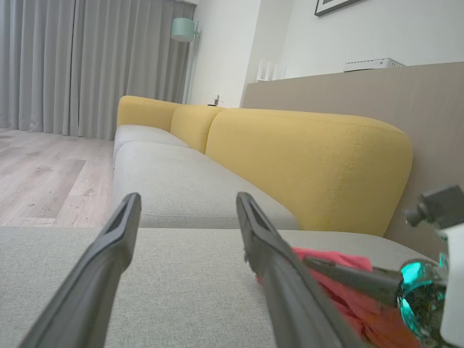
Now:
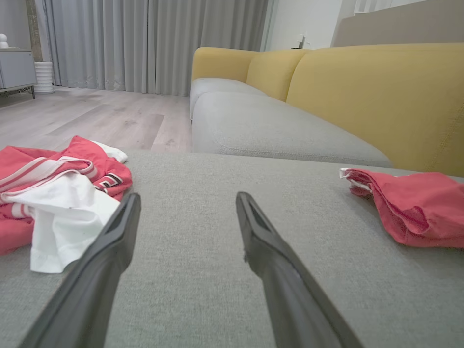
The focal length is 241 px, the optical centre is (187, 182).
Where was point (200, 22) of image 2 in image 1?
[126, 72]
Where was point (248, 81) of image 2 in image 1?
[172, 130]
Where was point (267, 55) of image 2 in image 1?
[188, 109]
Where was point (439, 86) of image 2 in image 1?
[325, 152]
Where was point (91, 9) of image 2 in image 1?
[7, 46]
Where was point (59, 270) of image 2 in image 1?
out of view
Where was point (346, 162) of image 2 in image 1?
hidden
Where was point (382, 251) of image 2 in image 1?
out of view
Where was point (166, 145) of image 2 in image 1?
[84, 196]
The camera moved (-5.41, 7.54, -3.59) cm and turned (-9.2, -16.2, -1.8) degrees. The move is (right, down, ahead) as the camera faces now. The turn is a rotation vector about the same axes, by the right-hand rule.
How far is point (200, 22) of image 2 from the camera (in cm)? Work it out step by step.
In image 1: (126, 72)
Lens distortion: small
With the camera's turn undone = (126, 72) rotated by (9.2, 16.2, 1.8) degrees = (198, 24)
Shift in x = 198 - 200 = -2 px, too small to triangulate
Depth by eye ~ 328.3 cm
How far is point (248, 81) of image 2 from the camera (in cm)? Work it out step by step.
In image 1: (172, 130)
Lens distortion: small
With the camera's turn undone = (172, 130) rotated by (9.2, 16.2, 1.8) degrees = (245, 86)
Shift in y = 86 - 81 = 5 px, too small to triangulate
Depth by eye ~ 263.2 cm
